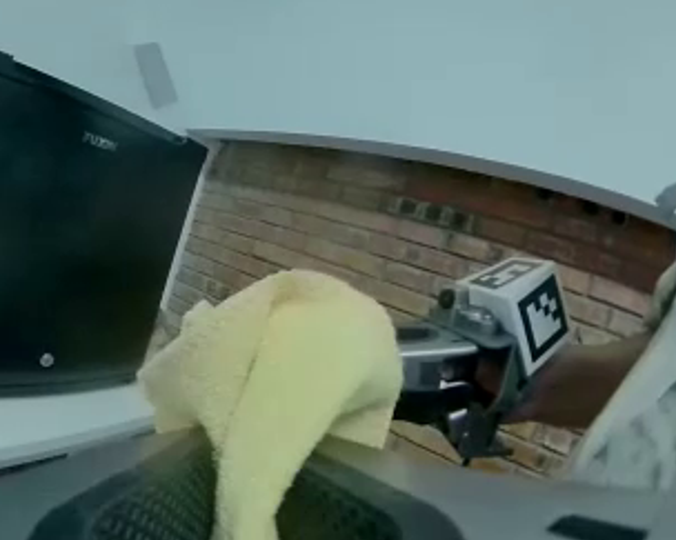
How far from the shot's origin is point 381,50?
83.2cm

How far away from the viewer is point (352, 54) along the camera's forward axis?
0.861 metres

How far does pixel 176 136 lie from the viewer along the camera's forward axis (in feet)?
1.557

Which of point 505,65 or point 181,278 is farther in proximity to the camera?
point 181,278

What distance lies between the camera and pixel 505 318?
242 millimetres

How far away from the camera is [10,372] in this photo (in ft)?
1.038

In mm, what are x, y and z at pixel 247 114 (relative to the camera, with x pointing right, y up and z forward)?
(-262, 492, 966)

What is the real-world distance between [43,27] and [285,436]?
1262 millimetres

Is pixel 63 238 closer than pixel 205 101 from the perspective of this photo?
Yes

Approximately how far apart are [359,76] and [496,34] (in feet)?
1.192

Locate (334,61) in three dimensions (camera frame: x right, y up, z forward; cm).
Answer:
(1.8, 58.9, 87.7)

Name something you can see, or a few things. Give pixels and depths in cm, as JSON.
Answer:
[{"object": "cloth", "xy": [279, 423], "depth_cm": 8.8}, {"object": "fridge", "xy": [45, 230], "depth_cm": 32.6}]

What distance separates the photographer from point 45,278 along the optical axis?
0.342 meters

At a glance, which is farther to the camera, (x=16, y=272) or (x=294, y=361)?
(x=16, y=272)

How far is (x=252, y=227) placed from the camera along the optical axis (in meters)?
1.063

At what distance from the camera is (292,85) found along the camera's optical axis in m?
0.919

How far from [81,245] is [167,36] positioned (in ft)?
3.492

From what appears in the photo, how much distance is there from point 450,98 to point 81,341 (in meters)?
0.913
